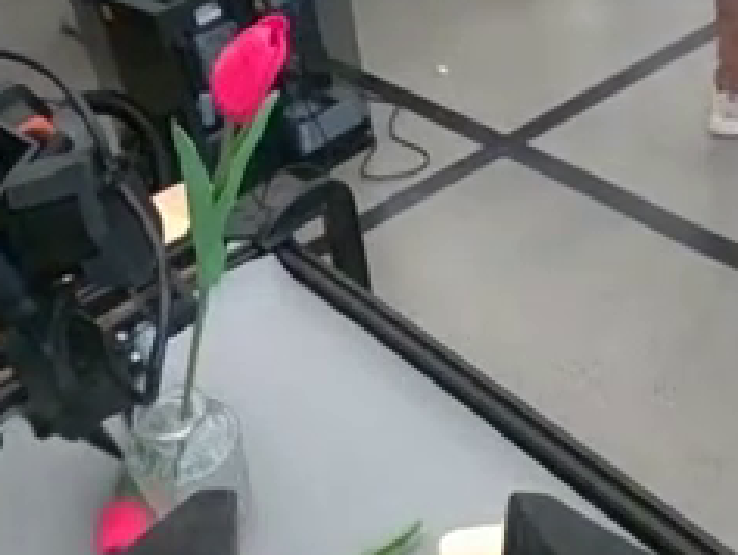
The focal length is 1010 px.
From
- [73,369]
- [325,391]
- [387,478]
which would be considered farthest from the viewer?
[325,391]

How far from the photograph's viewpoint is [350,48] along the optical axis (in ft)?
8.59

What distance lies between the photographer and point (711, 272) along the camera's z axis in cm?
209.6

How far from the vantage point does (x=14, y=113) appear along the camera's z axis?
1.888ft

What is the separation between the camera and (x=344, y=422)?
690 millimetres

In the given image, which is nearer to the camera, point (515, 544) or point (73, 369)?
point (515, 544)

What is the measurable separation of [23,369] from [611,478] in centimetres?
35.4

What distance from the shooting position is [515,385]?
191.2 cm

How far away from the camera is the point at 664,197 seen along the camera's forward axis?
231.9cm

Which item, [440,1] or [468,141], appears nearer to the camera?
[468,141]

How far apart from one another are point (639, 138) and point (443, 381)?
6.405 ft

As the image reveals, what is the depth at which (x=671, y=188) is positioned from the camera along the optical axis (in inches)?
92.09

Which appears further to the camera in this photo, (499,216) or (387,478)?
(499,216)

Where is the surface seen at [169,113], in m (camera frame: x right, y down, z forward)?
(-0.492, -0.397, 2.467)

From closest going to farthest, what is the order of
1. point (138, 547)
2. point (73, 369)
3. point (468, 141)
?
1. point (138, 547)
2. point (73, 369)
3. point (468, 141)

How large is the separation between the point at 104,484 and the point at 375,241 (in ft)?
5.57

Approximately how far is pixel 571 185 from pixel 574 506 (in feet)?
6.12

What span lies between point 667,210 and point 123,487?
71.93 inches

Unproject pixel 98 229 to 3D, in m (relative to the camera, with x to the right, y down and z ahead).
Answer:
(-0.146, -0.026, 0.532)

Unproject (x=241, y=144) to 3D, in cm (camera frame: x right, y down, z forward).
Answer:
(-6.2, -6.2, 48.3)

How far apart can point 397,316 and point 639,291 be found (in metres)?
1.42

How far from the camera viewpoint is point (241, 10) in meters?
2.37

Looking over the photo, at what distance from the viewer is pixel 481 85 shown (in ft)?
9.36
